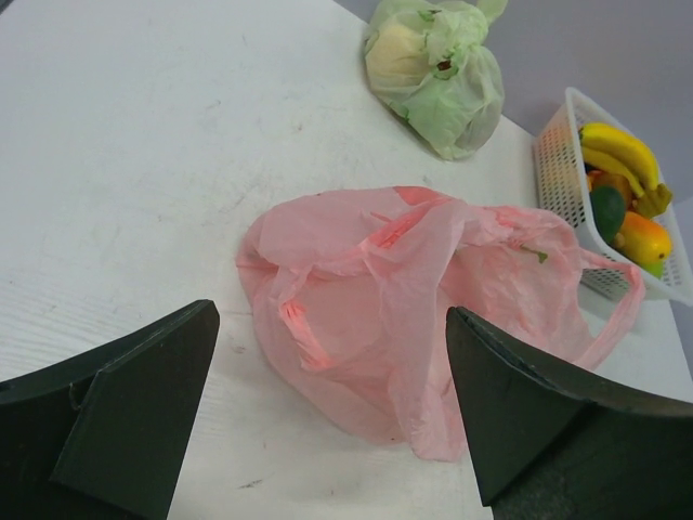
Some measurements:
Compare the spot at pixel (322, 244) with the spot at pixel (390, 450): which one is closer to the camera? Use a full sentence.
For the spot at pixel (322, 244) versus the spot at pixel (390, 450), closer to the camera is the spot at pixel (322, 244).
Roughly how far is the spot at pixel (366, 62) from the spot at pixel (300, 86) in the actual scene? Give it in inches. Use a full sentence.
The estimated distance from the spot at pixel (300, 86) to the spot at pixel (366, 62) is 4.7 inches.
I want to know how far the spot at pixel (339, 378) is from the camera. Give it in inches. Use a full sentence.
From the lens, the spot at pixel (339, 378) is about 12.8 inches away.
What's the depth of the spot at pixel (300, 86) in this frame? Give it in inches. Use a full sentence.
The distance between the lens and the spot at pixel (300, 86) is 21.0 inches.
